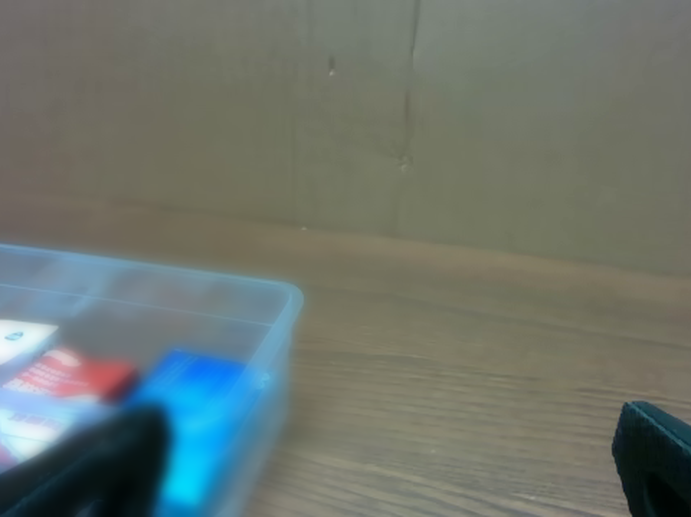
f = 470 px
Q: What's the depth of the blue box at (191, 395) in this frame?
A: approx. 12.2 inches
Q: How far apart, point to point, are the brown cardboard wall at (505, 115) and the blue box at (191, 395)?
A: approx. 18.0 inches
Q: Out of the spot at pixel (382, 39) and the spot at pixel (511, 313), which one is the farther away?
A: the spot at pixel (382, 39)
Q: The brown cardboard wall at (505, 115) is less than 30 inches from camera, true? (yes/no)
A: yes
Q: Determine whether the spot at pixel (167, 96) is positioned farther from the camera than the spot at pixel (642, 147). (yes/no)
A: yes
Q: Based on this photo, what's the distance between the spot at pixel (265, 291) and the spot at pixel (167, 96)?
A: approx. 17.7 inches
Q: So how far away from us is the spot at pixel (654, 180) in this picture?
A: approx. 20.7 inches
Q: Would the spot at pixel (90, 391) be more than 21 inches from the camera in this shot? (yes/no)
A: no
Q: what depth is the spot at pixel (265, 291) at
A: approx. 12.6 inches
